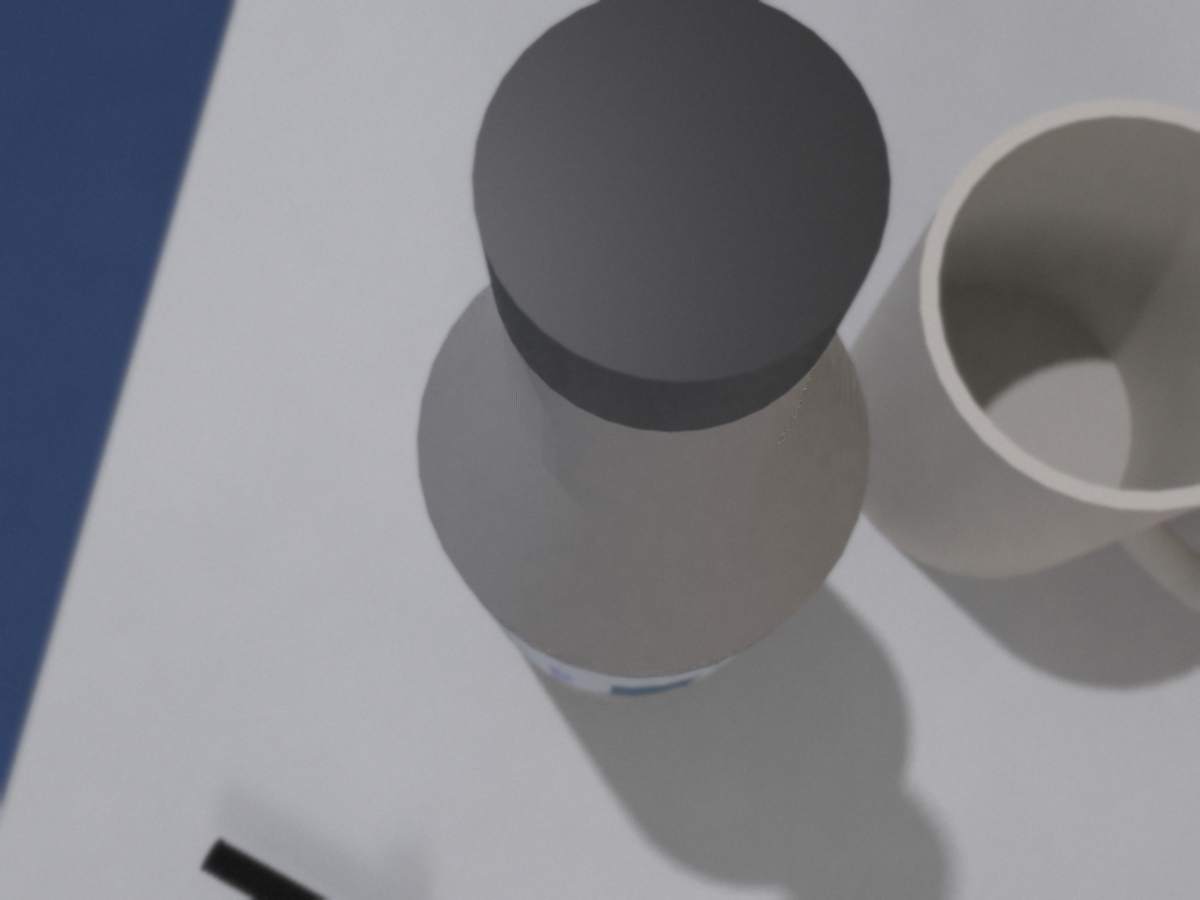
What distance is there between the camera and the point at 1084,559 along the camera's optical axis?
33.5 cm

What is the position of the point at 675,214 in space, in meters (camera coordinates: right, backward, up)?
(0.005, -0.107, 0.017)

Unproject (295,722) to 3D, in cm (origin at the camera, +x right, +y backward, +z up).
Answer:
(-6.6, -32.7, -5.9)

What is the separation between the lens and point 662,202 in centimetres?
10.7

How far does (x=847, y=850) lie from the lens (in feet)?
1.057

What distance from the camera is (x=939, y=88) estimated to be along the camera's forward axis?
35.6 centimetres

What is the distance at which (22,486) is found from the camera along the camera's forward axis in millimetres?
1009

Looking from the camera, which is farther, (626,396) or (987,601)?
(987,601)

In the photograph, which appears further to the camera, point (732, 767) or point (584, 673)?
point (732, 767)

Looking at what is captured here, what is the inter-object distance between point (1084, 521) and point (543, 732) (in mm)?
129

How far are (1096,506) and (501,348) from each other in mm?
121

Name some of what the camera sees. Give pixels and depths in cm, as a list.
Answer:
- bottle [658, 341]: 10.5 cm

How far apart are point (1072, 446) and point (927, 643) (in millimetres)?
55

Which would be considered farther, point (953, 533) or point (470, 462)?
point (953, 533)

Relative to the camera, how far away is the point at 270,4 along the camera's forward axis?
1.182 feet

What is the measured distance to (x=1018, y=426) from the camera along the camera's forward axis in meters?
0.336

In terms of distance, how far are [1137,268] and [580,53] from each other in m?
0.224

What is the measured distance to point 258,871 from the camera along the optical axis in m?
0.310
